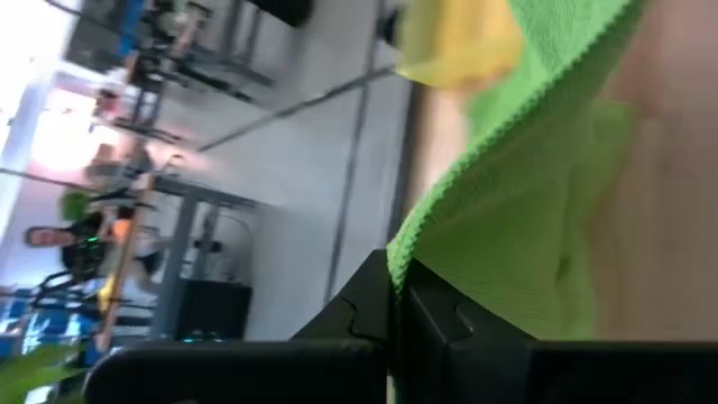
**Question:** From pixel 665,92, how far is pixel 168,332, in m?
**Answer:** 3.128 metres

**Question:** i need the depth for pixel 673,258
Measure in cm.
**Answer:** 27.4 centimetres

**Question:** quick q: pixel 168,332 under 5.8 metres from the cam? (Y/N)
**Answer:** Y

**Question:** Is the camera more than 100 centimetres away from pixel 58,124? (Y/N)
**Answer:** Y

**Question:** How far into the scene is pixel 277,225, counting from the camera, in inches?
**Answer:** 113.8 inches

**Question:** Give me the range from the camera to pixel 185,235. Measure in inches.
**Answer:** 114.1 inches

